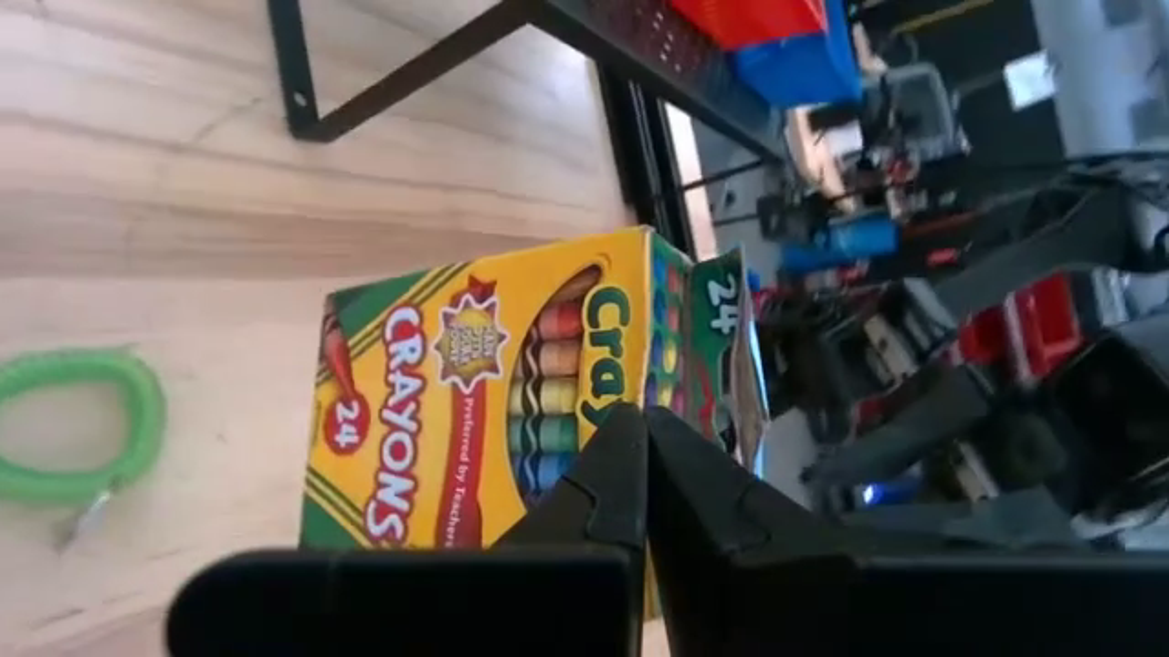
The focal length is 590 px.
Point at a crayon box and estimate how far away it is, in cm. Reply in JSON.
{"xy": [484, 353], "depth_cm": 13.2}
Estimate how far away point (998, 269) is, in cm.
46.9
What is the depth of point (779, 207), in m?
1.780
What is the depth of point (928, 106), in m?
2.266
